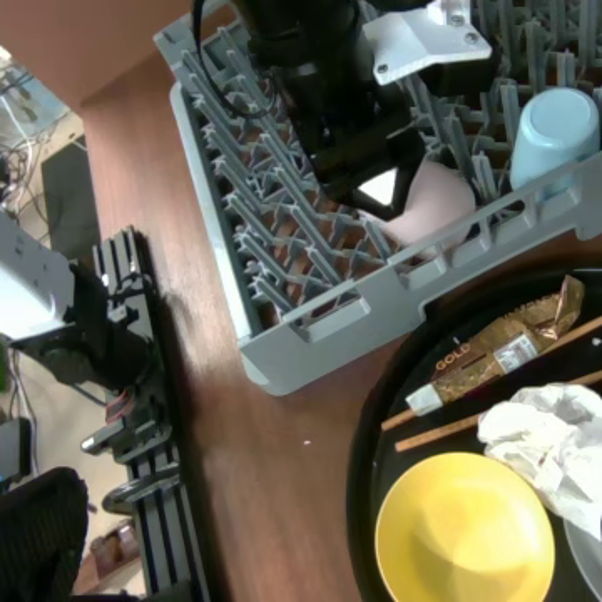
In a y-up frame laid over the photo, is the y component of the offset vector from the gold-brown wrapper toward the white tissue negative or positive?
negative

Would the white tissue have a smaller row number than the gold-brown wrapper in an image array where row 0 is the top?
no

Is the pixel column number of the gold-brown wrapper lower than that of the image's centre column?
no

